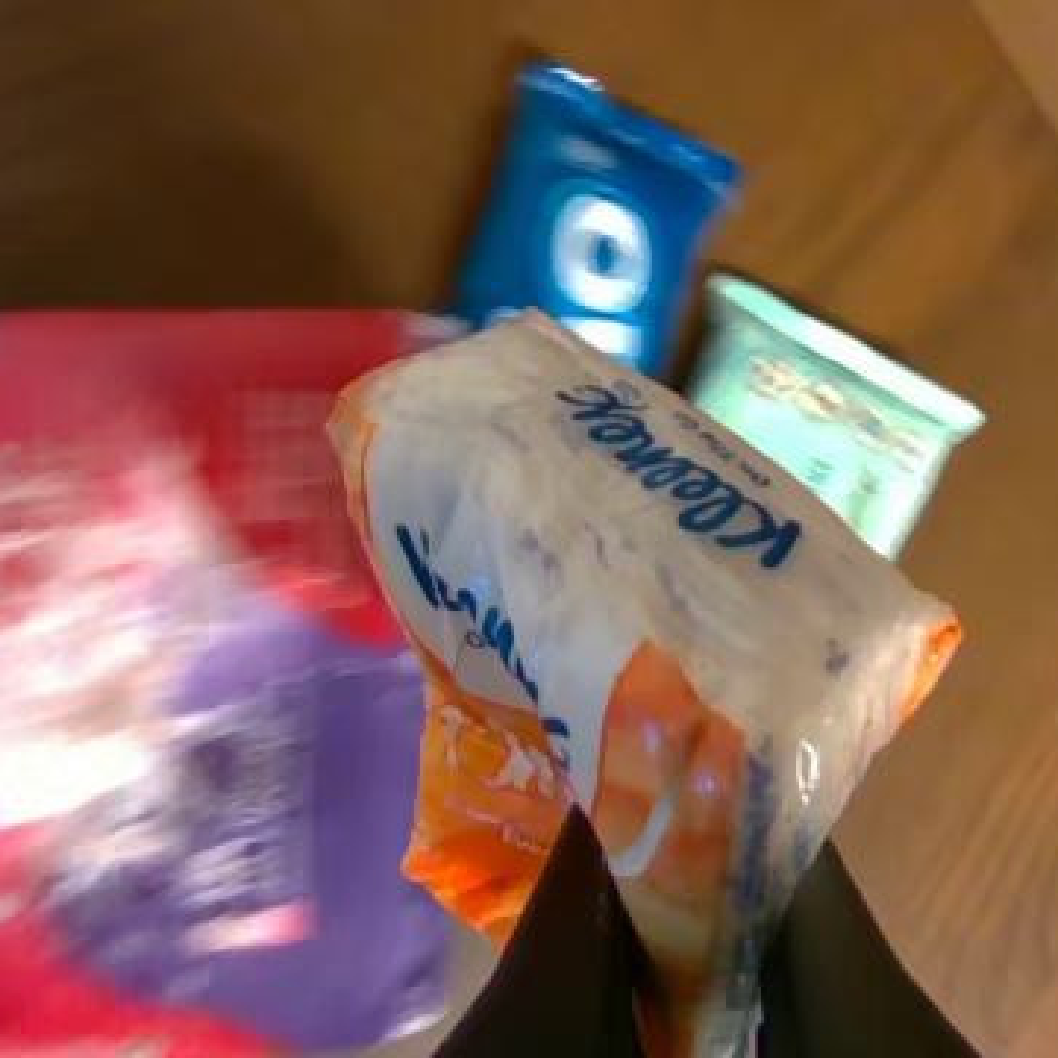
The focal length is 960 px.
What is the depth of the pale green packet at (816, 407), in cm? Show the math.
Physical size ≈ 7.7 cm
Edges: (710, 339), (935, 483)
Size in pixels = √((935 − 710)² + (483 − 339)²) = 267 px
Depth = focal length × physical size ÷ size in pixels = 960 × 7.7 ÷ 267 = 27.7 cm
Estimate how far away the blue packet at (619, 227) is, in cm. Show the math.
Physical size ≈ 5.6 cm
Edges: (494, 189), (697, 251)
Size in pixels = √((697 − 494)² + (251 − 189)²) = 212 px
Depth = focal length × physical size ÷ size in pixels = 960 × 5.6 ÷ 212 = 25.4 cm
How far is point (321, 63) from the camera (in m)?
0.248
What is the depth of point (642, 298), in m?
0.251
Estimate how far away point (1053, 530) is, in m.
0.333
